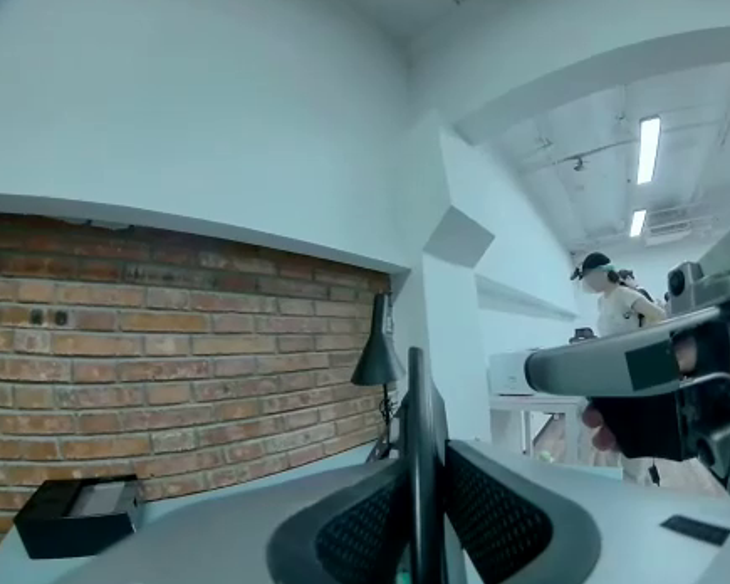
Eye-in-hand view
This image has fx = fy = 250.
From this vantage point, how far off is the surface at [455, 307] in m? Round it. Digits only.
1.0
please estimate depth for the surface at [650, 200]
I need it in m. Round it. Digits only.
2.5
I want to know how far the surface at [328, 175] is from the camera. I need it in m. Round it. Digits only.
0.8
Is it the surface at [557, 212] or the surface at [581, 435] that's farther from the camera?
surface at [557, 212]
distance camera the surface at [526, 185]
I need it in m. Round it. Digits only.
2.7
What's the depth of the surface at [556, 311] in this frame in m? Round it. Digits only.
2.8
